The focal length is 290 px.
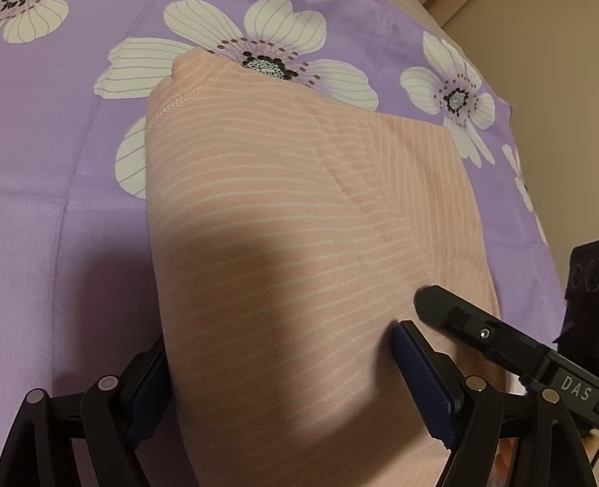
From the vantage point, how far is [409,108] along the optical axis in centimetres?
29.4

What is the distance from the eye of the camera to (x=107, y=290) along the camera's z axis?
99 mm

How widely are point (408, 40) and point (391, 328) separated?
35.0 centimetres

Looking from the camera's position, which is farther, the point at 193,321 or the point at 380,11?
the point at 380,11

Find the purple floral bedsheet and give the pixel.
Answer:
(37, 204)

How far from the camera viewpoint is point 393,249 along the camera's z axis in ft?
0.444

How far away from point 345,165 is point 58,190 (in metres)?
0.141

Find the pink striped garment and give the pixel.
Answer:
[296,229]

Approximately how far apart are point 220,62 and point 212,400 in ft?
0.444

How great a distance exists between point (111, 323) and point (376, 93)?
298 mm

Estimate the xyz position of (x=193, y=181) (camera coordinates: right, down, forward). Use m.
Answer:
(-0.035, -0.021, 0.091)

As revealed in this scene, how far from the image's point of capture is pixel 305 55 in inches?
9.25

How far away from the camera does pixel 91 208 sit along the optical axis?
0.106 metres

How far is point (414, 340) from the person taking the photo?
0.313 feet

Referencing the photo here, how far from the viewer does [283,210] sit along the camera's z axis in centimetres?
10.0

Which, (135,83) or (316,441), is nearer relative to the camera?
(316,441)

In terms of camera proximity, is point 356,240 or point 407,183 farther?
point 407,183

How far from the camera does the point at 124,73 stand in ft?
0.450

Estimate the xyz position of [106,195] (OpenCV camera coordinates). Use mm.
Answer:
(-88, -22, 111)
